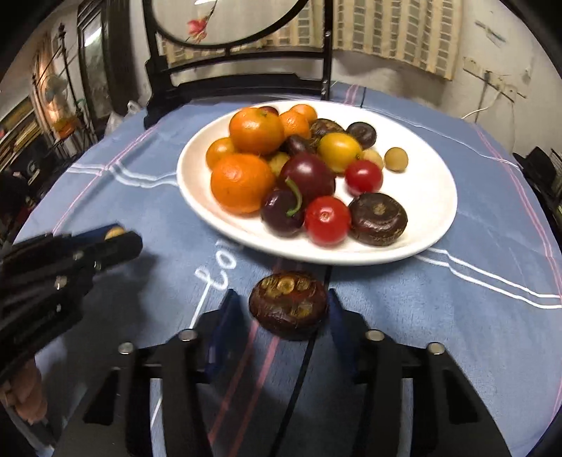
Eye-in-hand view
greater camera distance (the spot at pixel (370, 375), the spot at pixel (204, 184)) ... the spot at pixel (204, 184)
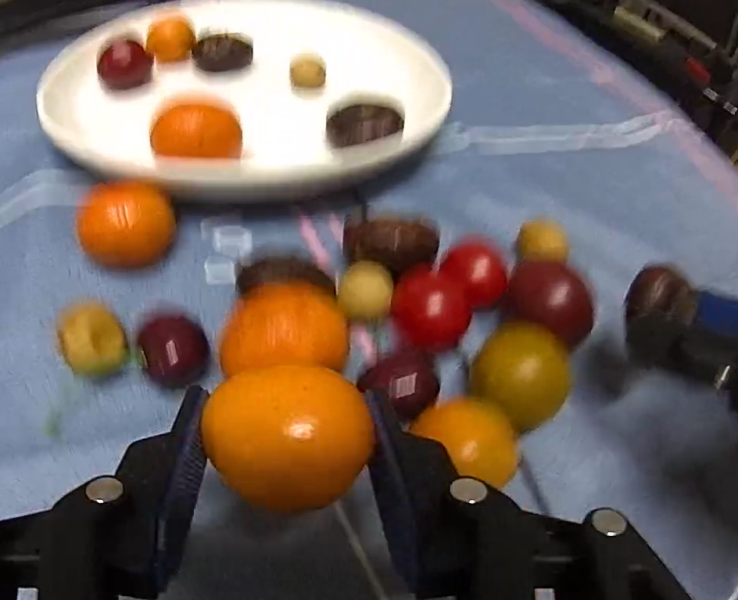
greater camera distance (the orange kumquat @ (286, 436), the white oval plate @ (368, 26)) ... the white oval plate
